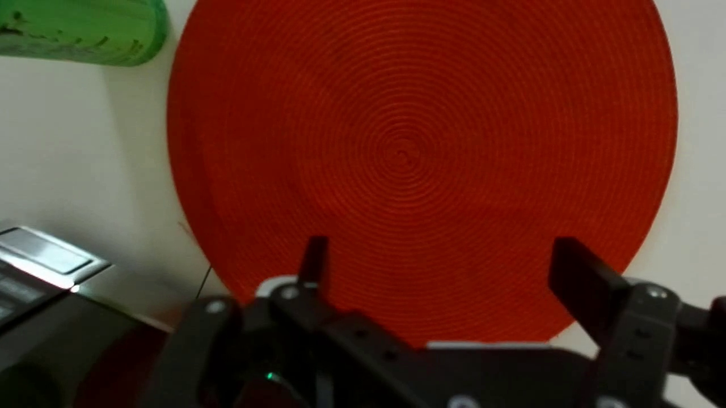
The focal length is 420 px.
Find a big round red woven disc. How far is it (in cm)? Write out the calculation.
Position in the image: (442, 131)
Edges: (173, 172), (668, 172)
Apparent span = 668 - 173 = 495 px
True span ~ 36.8 cm
Depth = focal length * true span / apparent span = 420 * 36.8 / 495 = 31.2 cm
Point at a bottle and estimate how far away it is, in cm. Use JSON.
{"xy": [97, 32], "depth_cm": 24.3}
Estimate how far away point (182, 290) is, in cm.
36.4
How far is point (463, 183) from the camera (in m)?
0.312
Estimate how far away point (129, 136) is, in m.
0.333
